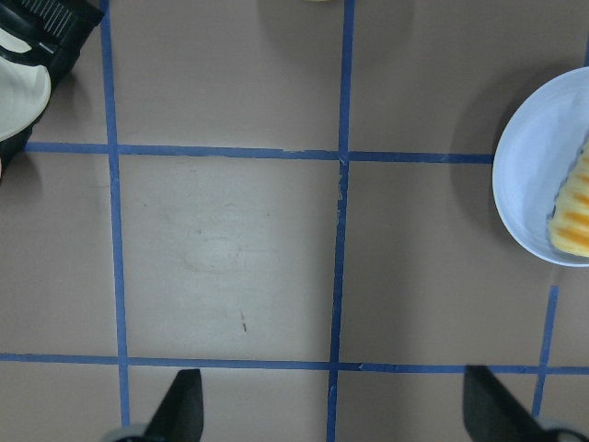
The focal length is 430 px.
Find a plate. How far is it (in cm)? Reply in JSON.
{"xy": [545, 135], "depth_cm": 43.9}
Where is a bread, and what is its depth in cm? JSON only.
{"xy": [569, 223], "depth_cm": 42.5}
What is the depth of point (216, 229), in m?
0.459
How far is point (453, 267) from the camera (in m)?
0.468
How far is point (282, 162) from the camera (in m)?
0.445
